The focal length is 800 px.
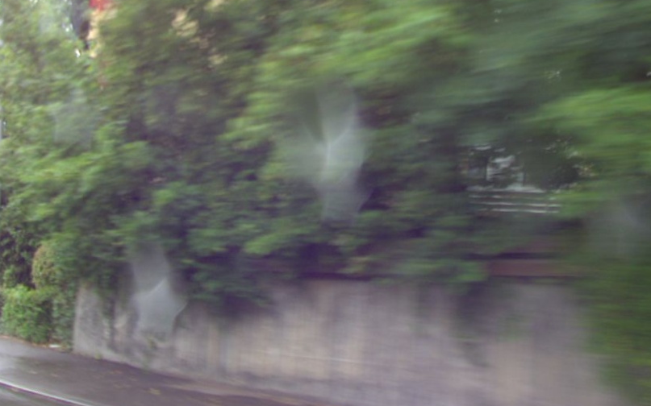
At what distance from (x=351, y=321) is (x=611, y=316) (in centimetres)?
280

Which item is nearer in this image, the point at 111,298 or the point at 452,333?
the point at 452,333

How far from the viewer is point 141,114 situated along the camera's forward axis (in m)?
11.1

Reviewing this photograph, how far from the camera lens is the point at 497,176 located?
734 centimetres

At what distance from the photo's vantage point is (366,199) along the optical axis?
8337 millimetres

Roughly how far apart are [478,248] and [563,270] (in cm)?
73

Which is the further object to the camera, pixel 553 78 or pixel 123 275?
pixel 123 275

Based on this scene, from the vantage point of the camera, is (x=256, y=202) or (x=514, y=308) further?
(x=256, y=202)

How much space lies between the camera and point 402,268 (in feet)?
25.2

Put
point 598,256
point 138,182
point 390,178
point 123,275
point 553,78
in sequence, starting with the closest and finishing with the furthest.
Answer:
point 553,78
point 598,256
point 390,178
point 138,182
point 123,275

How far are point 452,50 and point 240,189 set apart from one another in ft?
12.2

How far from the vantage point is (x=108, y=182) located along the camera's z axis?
9795 millimetres

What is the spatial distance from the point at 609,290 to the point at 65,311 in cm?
965

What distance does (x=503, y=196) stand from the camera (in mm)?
7589

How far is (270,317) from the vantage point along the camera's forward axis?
9.37 metres

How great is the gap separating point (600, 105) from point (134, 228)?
620 cm

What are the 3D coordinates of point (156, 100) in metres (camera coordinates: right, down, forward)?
(-2.30, -1.35, 10.79)

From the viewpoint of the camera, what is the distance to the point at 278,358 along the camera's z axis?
30.2 ft

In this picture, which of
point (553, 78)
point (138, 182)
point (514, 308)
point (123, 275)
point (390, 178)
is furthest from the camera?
point (123, 275)

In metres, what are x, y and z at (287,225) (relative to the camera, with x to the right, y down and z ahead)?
(-0.41, 0.23, 8.47)

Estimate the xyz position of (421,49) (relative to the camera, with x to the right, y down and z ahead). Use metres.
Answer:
(0.68, -1.09, 6.11)

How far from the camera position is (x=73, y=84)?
34.4ft

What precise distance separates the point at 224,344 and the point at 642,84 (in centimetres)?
628
